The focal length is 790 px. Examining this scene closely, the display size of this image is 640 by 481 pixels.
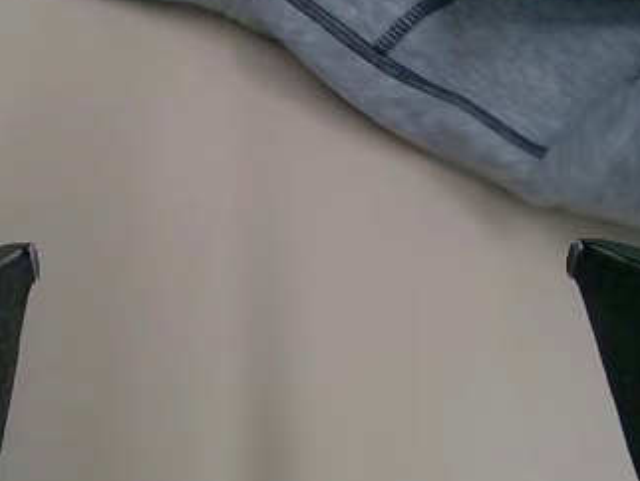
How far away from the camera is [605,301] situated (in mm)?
101

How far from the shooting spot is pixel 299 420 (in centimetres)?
22.6

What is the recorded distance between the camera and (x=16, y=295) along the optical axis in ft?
0.306

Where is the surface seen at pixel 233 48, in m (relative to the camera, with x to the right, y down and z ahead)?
(-0.033, -0.072, 0.291)

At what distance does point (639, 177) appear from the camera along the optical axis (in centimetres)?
22.8

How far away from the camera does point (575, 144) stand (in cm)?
23.7

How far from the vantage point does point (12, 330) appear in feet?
0.304

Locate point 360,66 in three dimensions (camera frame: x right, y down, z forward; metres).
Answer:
(0.013, -0.057, 0.258)

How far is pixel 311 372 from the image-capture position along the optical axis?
0.233 metres

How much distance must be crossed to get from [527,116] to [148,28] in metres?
0.144

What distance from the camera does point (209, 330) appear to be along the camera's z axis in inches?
9.35

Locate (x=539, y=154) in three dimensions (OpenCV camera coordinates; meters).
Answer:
(0.065, -0.026, 0.245)

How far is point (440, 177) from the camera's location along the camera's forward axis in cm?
26.5
